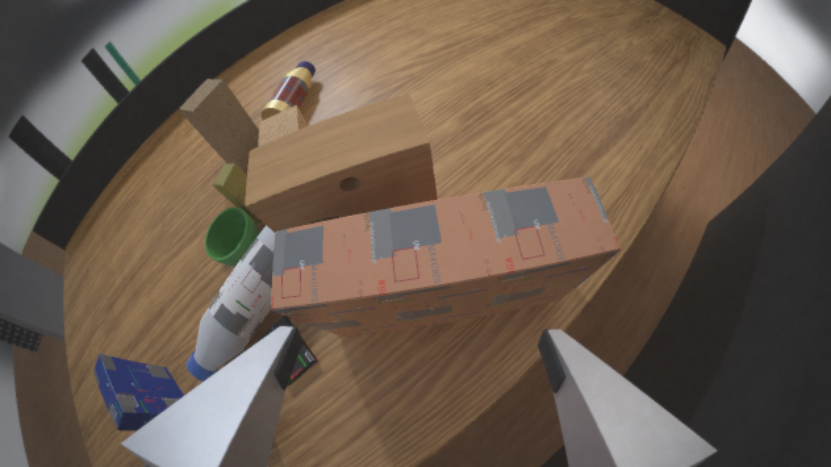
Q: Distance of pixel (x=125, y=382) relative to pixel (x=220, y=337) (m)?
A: about 0.122 metres
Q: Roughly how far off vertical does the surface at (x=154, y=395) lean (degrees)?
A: about 0 deg
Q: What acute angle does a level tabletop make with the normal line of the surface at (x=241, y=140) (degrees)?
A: about 0 deg
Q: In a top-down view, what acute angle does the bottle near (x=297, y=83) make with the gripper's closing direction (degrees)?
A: about 82 deg
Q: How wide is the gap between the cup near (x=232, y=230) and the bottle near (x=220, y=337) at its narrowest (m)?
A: about 0.006 metres
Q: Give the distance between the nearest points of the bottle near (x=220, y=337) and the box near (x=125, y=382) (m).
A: about 0.054 metres
